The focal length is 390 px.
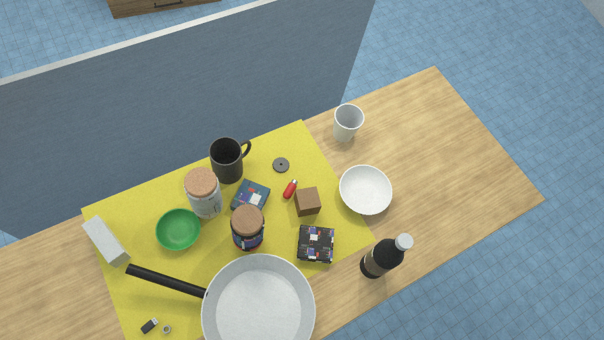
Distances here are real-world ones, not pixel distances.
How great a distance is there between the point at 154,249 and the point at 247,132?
0.887 metres

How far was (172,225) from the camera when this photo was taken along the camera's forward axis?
3.004 ft

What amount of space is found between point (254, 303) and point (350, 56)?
110.7cm

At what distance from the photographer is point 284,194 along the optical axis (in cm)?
96.5

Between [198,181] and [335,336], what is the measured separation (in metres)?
1.175

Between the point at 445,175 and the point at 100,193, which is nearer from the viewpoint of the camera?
the point at 445,175

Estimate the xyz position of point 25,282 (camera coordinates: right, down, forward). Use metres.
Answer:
(-0.590, 0.240, 0.834)

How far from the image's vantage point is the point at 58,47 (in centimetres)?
217.2

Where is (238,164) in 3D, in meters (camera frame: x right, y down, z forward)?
(-0.149, -0.012, 0.913)

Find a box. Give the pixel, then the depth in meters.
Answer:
(315, 244), 0.910 meters

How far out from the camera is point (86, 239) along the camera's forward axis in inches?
34.87

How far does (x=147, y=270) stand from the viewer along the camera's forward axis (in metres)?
0.809

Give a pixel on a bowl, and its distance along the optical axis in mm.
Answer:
(365, 189), 1011 mm

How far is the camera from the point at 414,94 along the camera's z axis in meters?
1.168

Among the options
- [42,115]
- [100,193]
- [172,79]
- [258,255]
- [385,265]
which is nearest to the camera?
[385,265]

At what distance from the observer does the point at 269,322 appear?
84.9cm

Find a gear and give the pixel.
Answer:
[280,167]

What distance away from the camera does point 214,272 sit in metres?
0.885

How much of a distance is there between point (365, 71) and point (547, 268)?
4.682ft

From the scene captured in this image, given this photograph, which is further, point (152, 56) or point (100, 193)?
point (100, 193)

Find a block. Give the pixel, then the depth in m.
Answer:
(106, 241), 0.836 m
